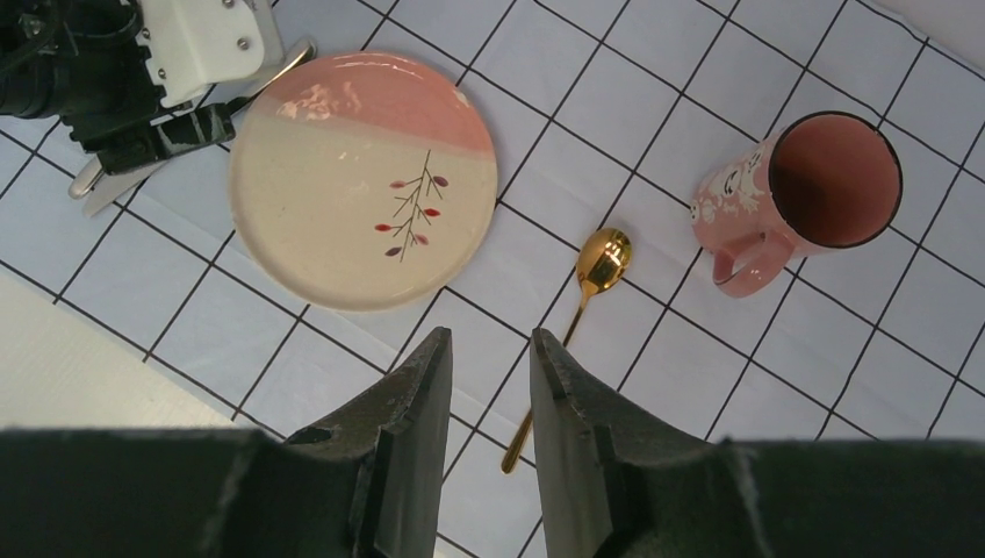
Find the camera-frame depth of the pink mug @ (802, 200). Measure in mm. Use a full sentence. Relative to the camera, the pink mug @ (802, 200) sits at a depth of 372 millimeters.
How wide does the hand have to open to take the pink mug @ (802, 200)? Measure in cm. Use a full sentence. In reality, the pink mug @ (802, 200) is 8 centimeters wide.
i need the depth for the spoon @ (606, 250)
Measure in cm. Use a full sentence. The z-distance from the camera to the spoon @ (606, 250) is 39 centimeters.
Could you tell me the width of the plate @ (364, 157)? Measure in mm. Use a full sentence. The breadth of the plate @ (364, 157) is about 208 millimeters.
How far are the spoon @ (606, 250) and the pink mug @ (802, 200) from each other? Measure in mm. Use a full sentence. The vector from the spoon @ (606, 250) to the pink mug @ (802, 200) has a length of 149 millimeters.
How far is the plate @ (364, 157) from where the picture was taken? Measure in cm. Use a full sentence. The depth of the plate @ (364, 157) is 40 centimeters.
